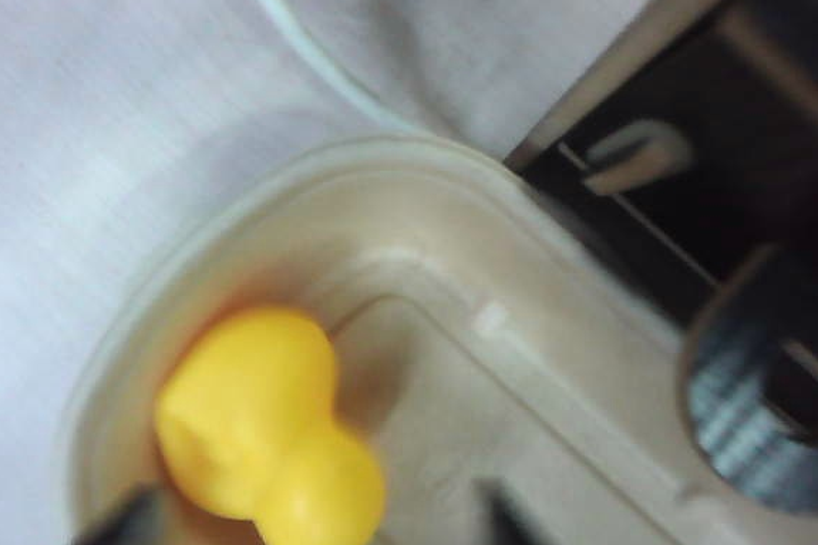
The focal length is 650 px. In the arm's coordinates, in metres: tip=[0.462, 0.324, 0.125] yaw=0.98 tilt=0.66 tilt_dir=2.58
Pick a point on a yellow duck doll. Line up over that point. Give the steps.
Yellow duck doll: pixel (268, 431)
Spot straight below the gripper: (350, 438)
Error right in the picture ≈ -0.016 m
Error up in the picture ≈ 0.001 m
Picture right, in the arm's axes = (cos(yaw), sin(yaw)) = (cos(0.98), sin(0.98)) = (0.557, 0.830)
Picture up, in the arm's axes = (-sin(yaw), cos(yaw)) = (-0.830, 0.557)
Move = error right × picture right + error up × picture up = -0.016 × (0.557, 0.830) + 0.001 × (-0.830, 0.557) = (-0.010, -0.013) m
Target = tip + move = (0.462, 0.324) + (-0.010, -0.013) = (0.452, 0.311) m
Length of the move = √((-0.010)² + (-0.013)²) = 0.016 m
Lined up before moving (within 0.02 m)? 0.016 < 0.02, so yes
